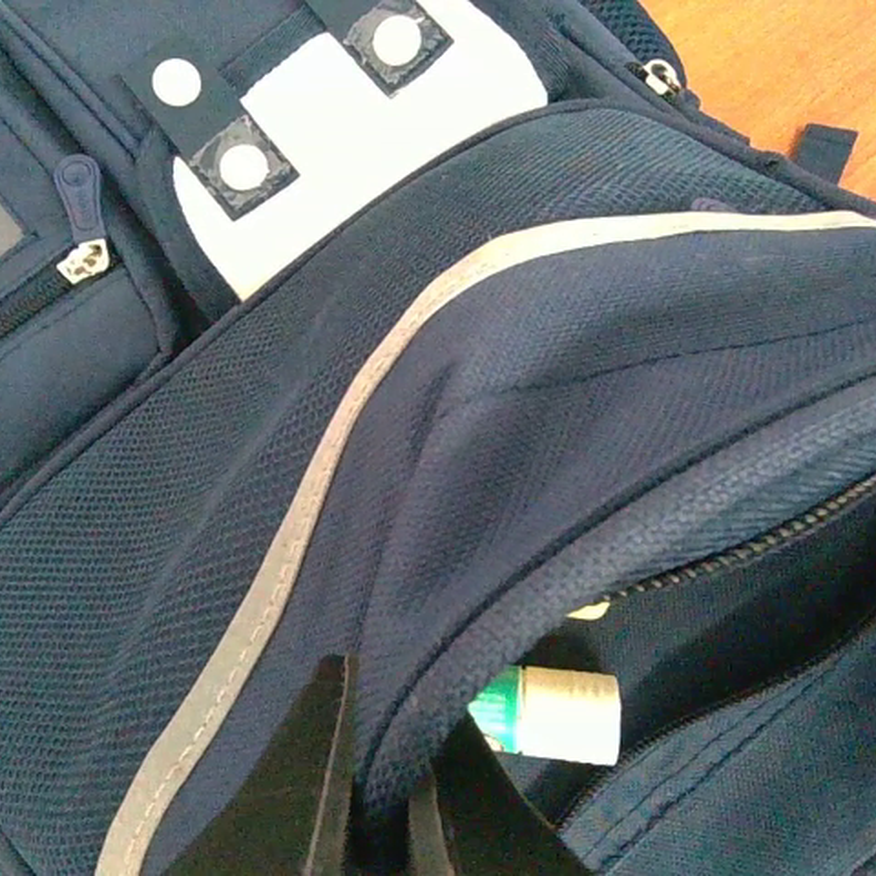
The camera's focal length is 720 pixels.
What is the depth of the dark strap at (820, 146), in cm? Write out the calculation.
Physical size ~ 2.7 cm
Opposite edges: (799, 137), (849, 159)
Size in the image = sqrt((849 - 799)**2 + (159 - 137)**2) = 55 px
Distance from the camera = focal length * physical size / size in the image = 720 * 2.7 / 55 = 35.3 cm
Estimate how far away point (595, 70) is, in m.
0.212
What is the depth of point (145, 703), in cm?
13.4
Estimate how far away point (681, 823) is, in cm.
16.5
